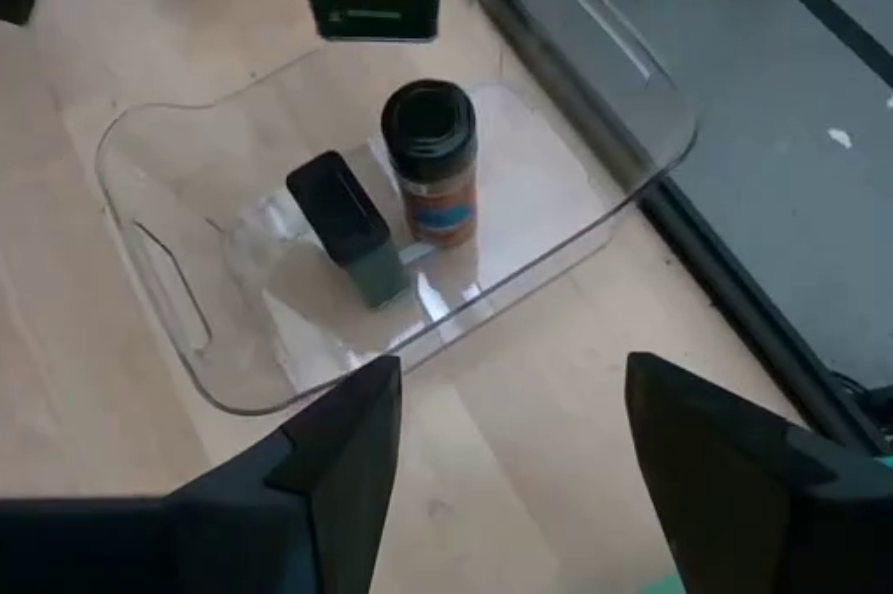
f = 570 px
Work out whether, in its camera frame, the gripper shifts up or down to point straight at the round black-capped jar at (427, 158).
Options: up | down
-> up
Find the distance between the round black-capped jar at (427, 158) and the camera.
Options: 0.123m | 1.103m | 0.531m | 0.256m
-> 0.256m
How far across, left or right, is the round black-capped jar at (427, 158) from the jaws?
Options: right by 0.025m | left by 0.025m
-> left by 0.025m
